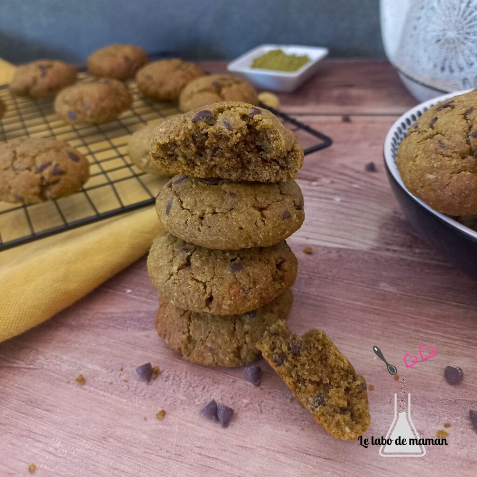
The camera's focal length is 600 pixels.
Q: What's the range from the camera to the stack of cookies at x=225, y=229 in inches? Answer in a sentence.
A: The stack of cookies at x=225, y=229 has a depth from the camera of 9.3 inches.
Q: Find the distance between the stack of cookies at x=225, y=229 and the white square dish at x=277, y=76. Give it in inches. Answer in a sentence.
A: distance from the stack of cookies at x=225, y=229 to the white square dish at x=277, y=76 is roughly 11.1 inches
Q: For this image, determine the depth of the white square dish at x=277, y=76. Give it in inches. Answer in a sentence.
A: The range from the camera to the white square dish at x=277, y=76 is 19.1 inches.
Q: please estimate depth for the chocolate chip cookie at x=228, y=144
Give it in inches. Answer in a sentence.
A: The camera sees the chocolate chip cookie at x=228, y=144 at a depth of 8.9 inches.
